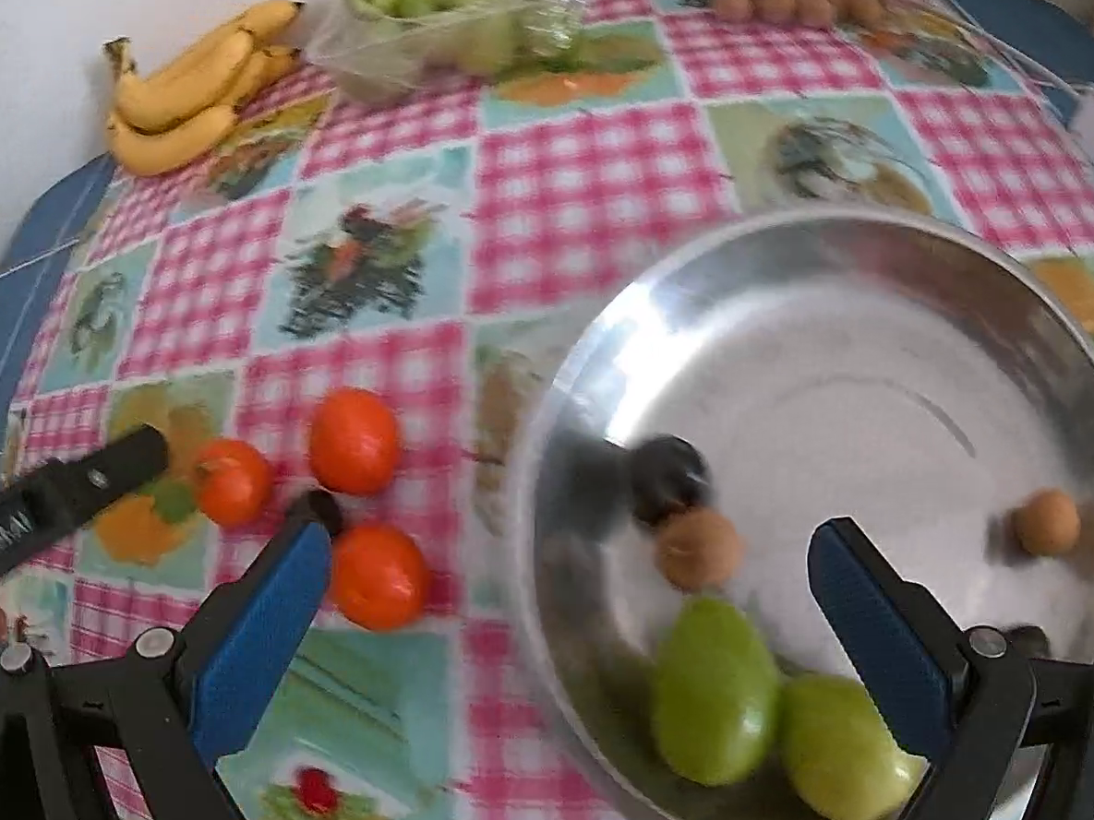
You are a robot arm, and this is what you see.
Could you estimate how far the wide shiny metal bowl is from the camera (centimetres)?

19.6 centimetres

Determine the physical width of the small dark round plum at (x=668, y=473). Measure in centimetres.

2.5 centimetres

Tell which is farther away: the small dark round plum at (x=668, y=473) or the green mango at (x=715, y=681).

the small dark round plum

